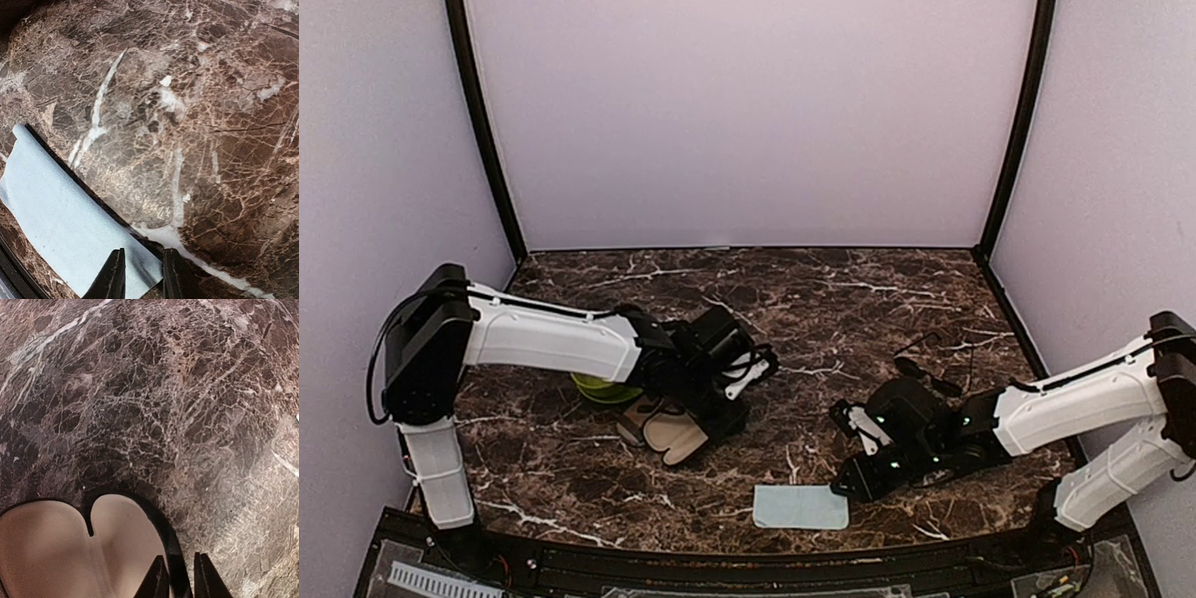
Need depth of the open case at (51, 547) from the camera. Reply in plain English. Answer: It's 4.1 inches away.
Work out how far left or right the open case at (51, 547) is from the claw. Reply in plain English. Answer: About 3.1 inches to the left, I think.
